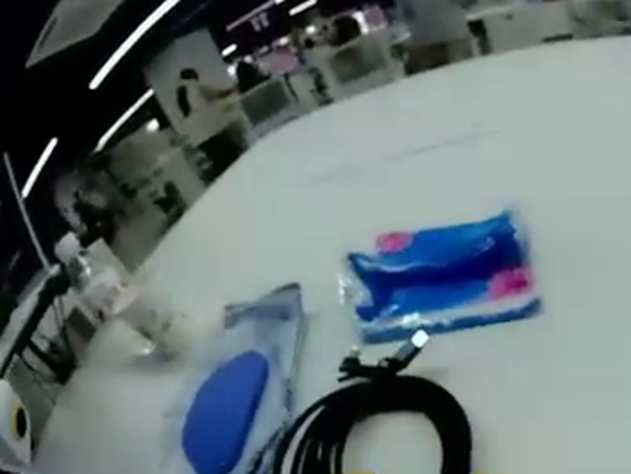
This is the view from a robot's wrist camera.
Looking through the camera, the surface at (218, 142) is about three hundred thirty-three centimetres away.
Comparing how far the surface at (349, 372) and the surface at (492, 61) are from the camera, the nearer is the surface at (349, 372).
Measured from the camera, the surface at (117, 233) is four hundred sixty-two centimetres away.
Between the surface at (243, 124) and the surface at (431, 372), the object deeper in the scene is the surface at (243, 124).
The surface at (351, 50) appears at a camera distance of two hundred forty-one centimetres.
